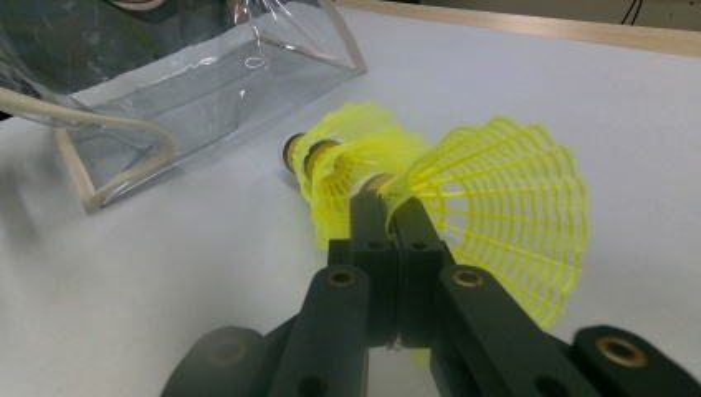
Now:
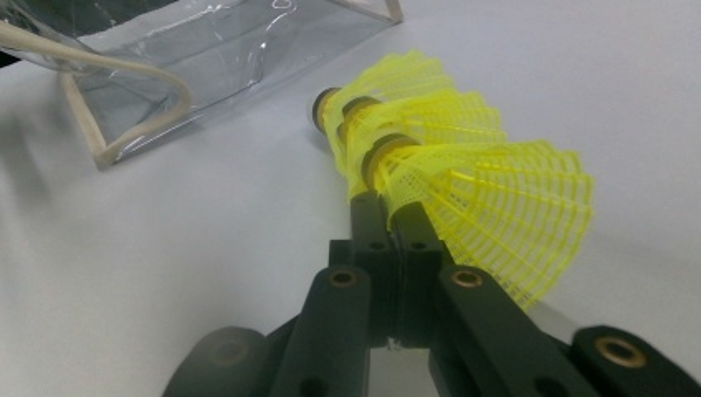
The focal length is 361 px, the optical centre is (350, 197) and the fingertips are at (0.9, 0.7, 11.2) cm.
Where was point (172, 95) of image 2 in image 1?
[157, 143]
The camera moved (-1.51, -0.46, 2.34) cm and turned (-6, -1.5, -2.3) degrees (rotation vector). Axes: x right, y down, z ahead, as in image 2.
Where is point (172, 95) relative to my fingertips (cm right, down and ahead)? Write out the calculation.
Match in image 1: (157, 143)
Lens distortion: small
With the camera's turn undone = (157, 143) rotated by (6, 1.5, 2.3) degrees = (168, 97)
Shift in x = 168 - 172 = -4 px, too small to triangulate
Estimated depth ≈ 25.1 cm
Right of the camera ≈ -12.5 cm
Down from the camera ≈ -7.2 cm
From the fingertips = (right, down, depth) - fingertips = (-12.5, -7.2, 25.1) - (0.9, 0.7, 11.2) = (-13.4, -7.9, 13.9) cm
Between the fingers? no
